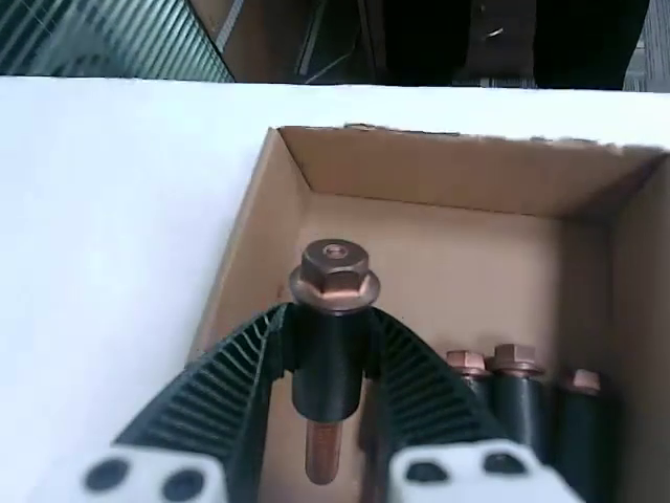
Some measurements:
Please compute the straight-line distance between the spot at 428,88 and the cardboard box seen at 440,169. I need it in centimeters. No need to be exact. 9 cm
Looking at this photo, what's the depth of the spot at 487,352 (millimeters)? 198 mm
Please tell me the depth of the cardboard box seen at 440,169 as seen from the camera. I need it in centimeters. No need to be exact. 21 cm
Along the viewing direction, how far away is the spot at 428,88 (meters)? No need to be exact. 0.28 m
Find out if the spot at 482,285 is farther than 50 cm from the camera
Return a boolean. False
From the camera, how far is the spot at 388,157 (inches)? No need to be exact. 8 in
